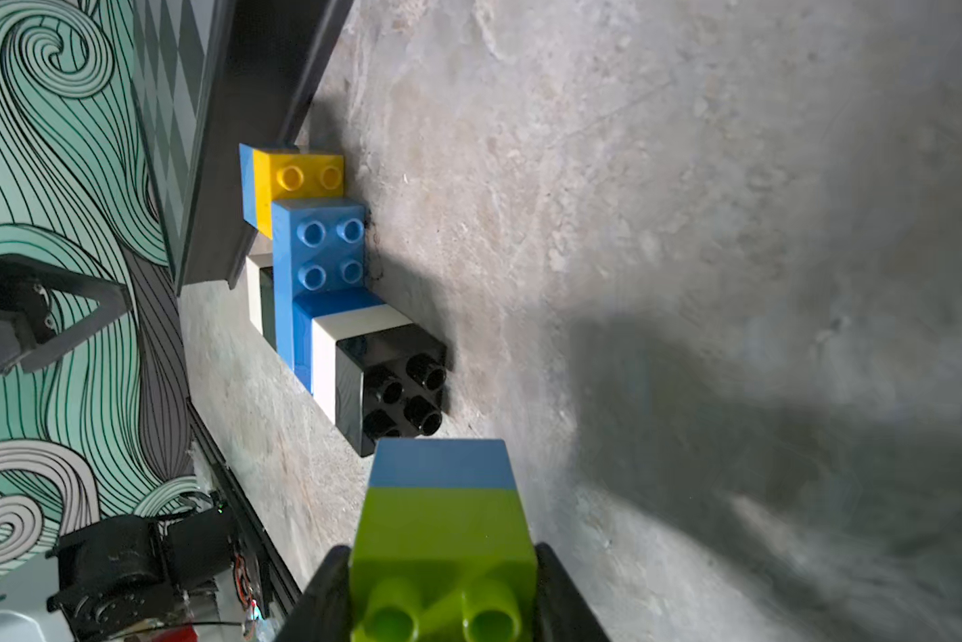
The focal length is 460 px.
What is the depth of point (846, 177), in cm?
6.8
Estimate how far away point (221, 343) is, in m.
0.414
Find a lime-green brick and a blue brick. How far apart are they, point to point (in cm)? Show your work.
Lime-green brick: pixel (443, 557), depth ≈ 7.8 cm
Blue brick: pixel (317, 227), depth ≈ 16.6 cm
Gap in the image plane ≈ 7.9 cm
Depth gap = 16.6 − 7.8 = 8.8 cm
Total distance = √(gap in the image plane² + depth gap²) = √(7.9² + 8.8²) = 11.8 cm
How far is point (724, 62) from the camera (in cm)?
7.7
